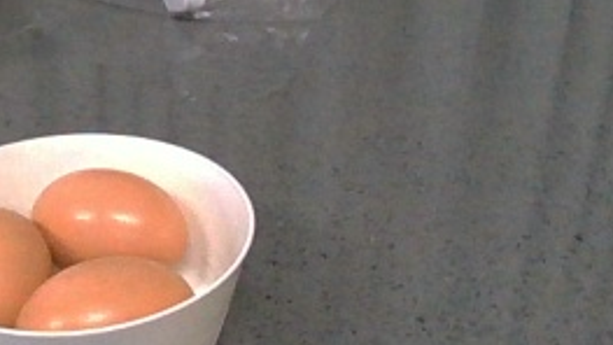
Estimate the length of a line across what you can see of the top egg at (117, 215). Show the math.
Real size ~ 5.1 cm
Edges: (33, 217), (182, 214)
Size in pixels = sqrt((182 - 33)**2 + (217 - 214)**2) = 149 px
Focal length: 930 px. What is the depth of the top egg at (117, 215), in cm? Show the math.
Depth = focal length * real size / size in pixels = 930 * 5.1 / 149 = 31.8 cm
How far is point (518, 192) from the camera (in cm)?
40.2
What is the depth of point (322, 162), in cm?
42.9
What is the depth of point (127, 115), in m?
0.475
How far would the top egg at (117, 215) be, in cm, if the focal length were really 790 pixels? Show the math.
Depth = focal length * real size / size in pixels = 790 * 5.1 / 149 = 27.0 cm
